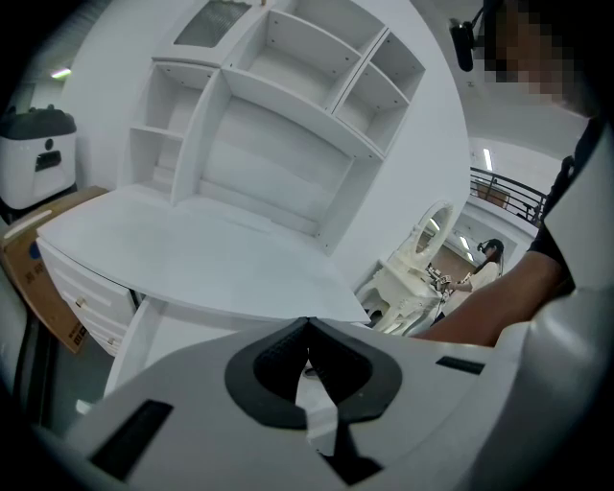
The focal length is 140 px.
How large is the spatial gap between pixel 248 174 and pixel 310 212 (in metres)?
0.385

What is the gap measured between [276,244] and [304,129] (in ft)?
1.854

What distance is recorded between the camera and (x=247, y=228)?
0.558 metres

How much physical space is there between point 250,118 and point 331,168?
1.539ft

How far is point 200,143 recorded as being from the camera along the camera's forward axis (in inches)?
16.59

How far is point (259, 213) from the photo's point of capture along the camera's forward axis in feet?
2.417

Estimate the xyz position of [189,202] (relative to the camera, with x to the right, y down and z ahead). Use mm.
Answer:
(-485, -177, 493)

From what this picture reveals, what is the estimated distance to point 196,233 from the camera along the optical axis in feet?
1.233

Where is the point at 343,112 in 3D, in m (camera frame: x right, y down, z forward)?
(0.191, -0.683, 0.578)

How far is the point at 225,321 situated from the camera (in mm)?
335

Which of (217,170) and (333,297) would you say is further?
(217,170)

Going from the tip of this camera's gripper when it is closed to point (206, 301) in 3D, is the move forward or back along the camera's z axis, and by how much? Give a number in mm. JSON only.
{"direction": "forward", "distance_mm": 124}

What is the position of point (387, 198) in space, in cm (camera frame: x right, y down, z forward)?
(55.7, -33.0, 90.4)

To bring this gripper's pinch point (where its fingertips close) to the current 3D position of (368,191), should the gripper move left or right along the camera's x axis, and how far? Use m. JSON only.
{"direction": "right", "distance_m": 0.264}

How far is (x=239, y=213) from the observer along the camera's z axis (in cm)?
63.8

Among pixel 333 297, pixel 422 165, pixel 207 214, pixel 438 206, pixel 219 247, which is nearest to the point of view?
pixel 219 247

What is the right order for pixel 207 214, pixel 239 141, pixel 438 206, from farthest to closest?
pixel 438 206, pixel 239 141, pixel 207 214

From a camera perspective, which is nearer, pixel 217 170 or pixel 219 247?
pixel 219 247

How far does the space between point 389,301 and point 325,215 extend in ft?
2.784

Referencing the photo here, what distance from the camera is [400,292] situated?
3.144 ft

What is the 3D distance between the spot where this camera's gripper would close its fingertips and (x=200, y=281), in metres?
0.278

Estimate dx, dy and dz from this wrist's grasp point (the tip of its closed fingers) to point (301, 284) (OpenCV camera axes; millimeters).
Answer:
(-23, 63, 314)

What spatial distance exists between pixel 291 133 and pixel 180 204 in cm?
57.7

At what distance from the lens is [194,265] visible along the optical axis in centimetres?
28.5

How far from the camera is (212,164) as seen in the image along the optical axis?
1.864 feet

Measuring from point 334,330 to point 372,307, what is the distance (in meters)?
1.556

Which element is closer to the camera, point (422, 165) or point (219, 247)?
point (219, 247)
